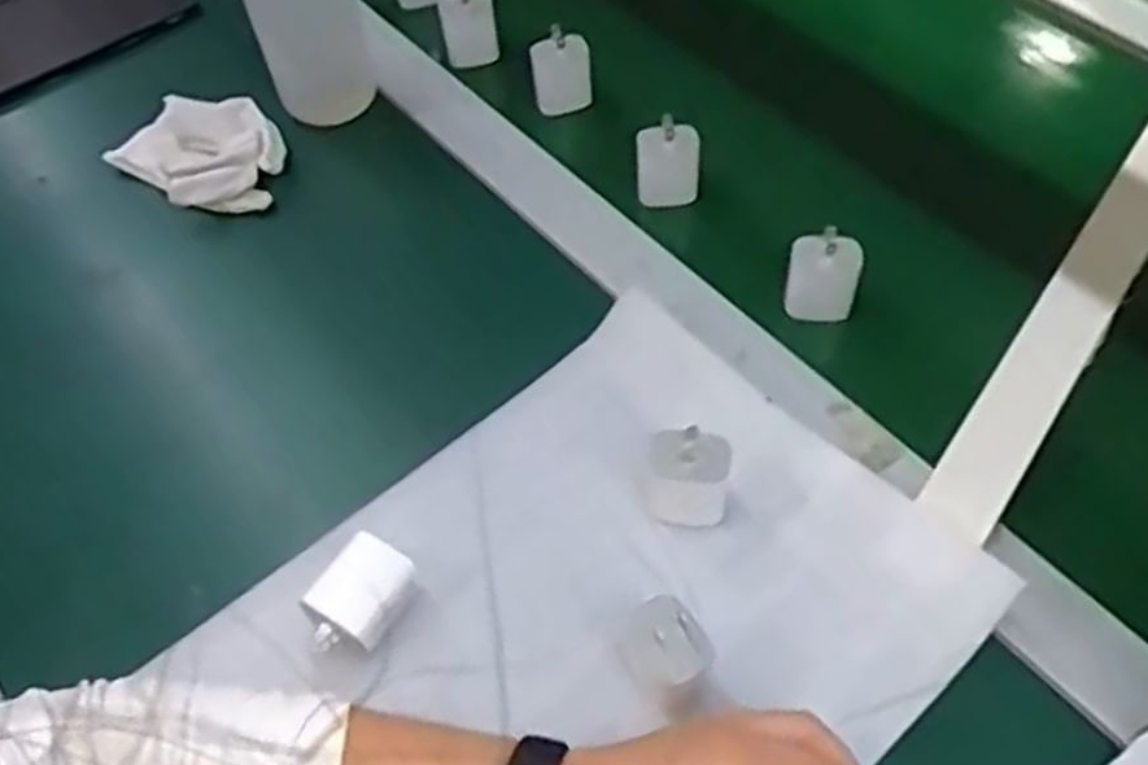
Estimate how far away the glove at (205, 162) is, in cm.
70.8
